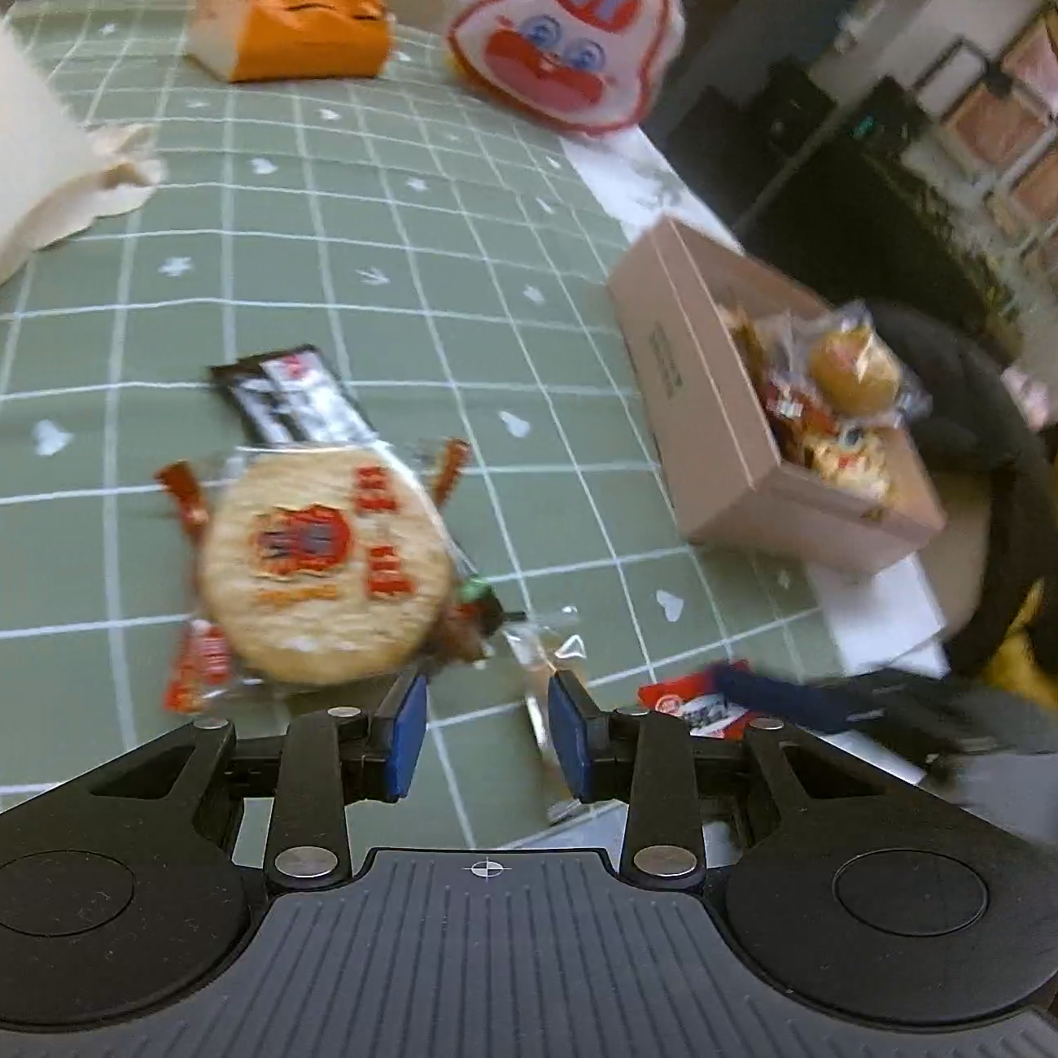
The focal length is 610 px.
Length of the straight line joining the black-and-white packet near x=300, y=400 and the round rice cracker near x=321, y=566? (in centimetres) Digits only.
8

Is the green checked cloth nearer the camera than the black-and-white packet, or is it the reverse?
black-and-white packet

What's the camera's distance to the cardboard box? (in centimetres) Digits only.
28

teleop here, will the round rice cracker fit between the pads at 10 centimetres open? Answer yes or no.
Yes.

